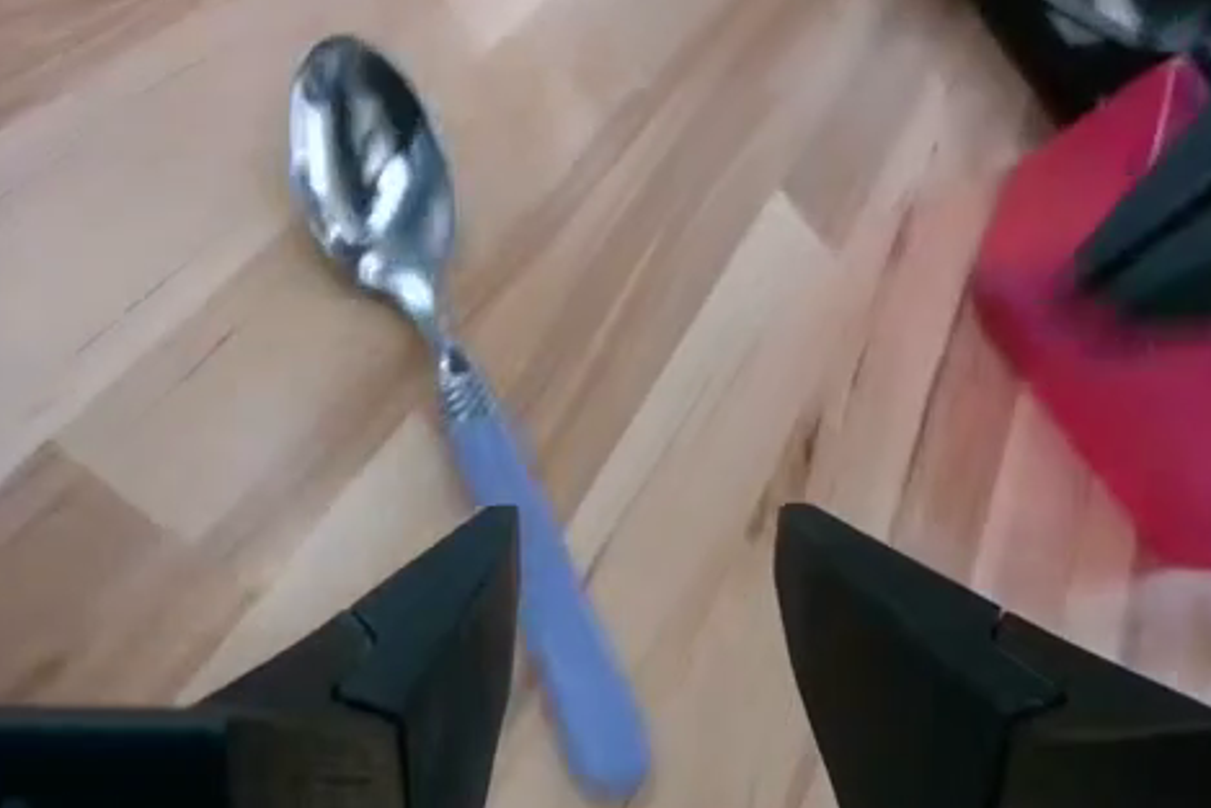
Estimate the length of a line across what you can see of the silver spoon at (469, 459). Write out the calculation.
Physical size ~ 16.3 cm
Edges: (322, 41), (583, 784)
Apparent size = sqrt((583 - 322)**2 + (784 - 41)**2) = 788 px
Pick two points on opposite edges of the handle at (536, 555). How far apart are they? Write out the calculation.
Physical size ~ 10.1 cm
Edges: (463, 357), (625, 796)
Apparent size = sqrt((625 - 463)**2 + (796 - 357)**2) = 468 px
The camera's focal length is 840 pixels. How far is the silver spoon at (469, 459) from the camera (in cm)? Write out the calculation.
Distance from the camera = focal length * physical size / apparent size = 840 * 16.3 / 788 = 17.4 cm
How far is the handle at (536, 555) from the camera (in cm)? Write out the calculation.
Distance from the camera = focal length * physical size / apparent size = 840 * 10.1 / 468 = 18.1 cm
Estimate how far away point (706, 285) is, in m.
0.237
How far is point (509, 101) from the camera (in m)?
0.214
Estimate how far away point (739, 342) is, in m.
0.238
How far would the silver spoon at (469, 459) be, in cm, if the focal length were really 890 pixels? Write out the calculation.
Distance from the camera = focal length * physical size / apparent size = 890 * 16.3 / 788 = 18.4 cm
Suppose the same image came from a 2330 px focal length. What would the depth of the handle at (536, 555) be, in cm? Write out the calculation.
Distance from the camera = focal length * physical size / apparent size = 2330 * 10.1 / 468 = 50.3 cm
